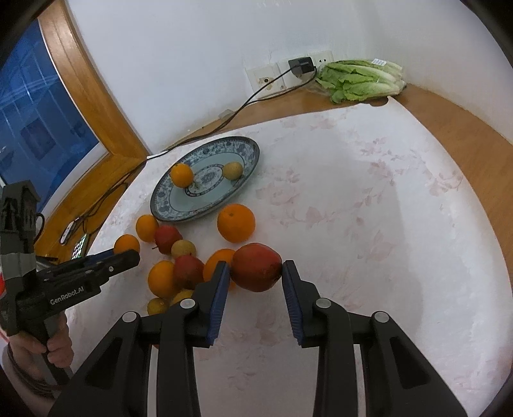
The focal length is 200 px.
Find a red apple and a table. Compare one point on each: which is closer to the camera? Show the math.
Red apple: at (256, 271), depth ≈ 11.4 cm
Table: at (369, 224), depth ≈ 14.9 cm
Compare the depths: 11.4 < 14.9
Closer to the camera: red apple
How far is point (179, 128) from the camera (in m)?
0.46
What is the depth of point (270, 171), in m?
0.24
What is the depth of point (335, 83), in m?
0.33
